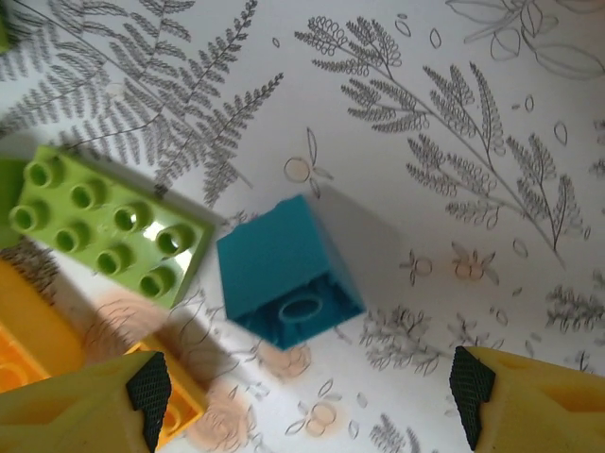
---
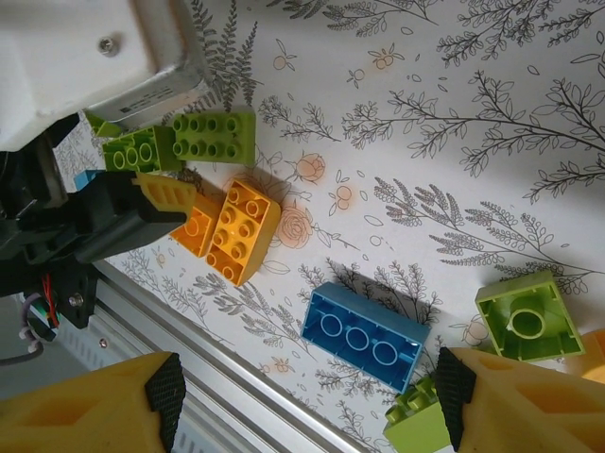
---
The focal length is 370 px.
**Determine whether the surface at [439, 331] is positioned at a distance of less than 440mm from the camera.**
Yep.

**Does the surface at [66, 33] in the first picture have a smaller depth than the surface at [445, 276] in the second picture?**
Yep.

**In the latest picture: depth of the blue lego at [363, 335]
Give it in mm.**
About 199mm.

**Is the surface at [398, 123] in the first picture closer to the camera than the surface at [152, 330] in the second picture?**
Yep.

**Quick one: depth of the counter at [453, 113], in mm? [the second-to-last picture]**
About 114mm.

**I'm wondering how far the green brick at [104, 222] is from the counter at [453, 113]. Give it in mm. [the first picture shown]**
About 118mm.

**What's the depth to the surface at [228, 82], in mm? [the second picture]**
About 241mm.

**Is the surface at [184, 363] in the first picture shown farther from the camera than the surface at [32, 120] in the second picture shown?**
Yep.

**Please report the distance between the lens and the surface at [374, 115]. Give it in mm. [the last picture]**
About 196mm.

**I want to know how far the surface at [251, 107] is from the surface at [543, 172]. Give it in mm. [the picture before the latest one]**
About 94mm.

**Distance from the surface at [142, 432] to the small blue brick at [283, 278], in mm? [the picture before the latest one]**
About 47mm.

